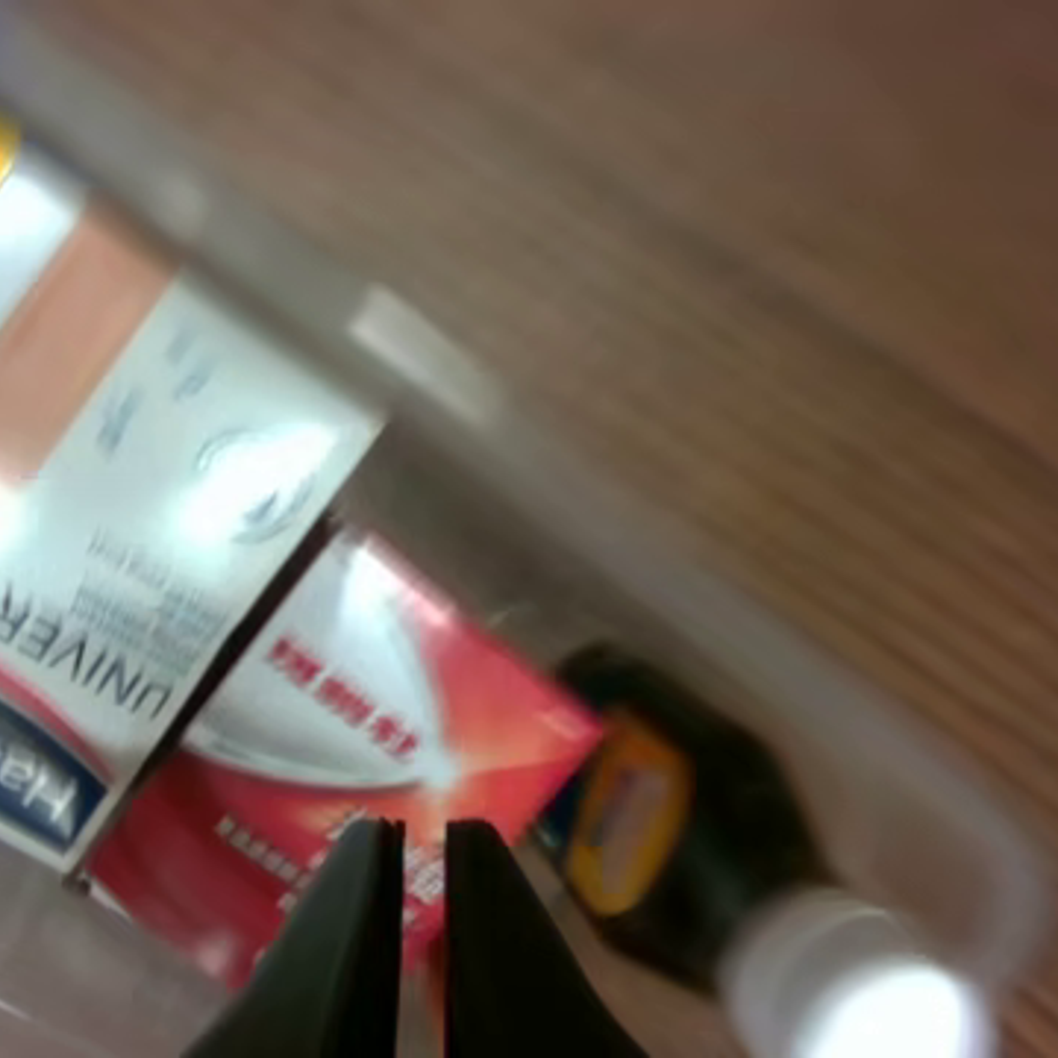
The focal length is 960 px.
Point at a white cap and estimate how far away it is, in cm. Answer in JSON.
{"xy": [836, 994], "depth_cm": 13.3}
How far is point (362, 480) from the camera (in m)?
0.23
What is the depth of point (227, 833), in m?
0.19
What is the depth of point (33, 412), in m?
0.17
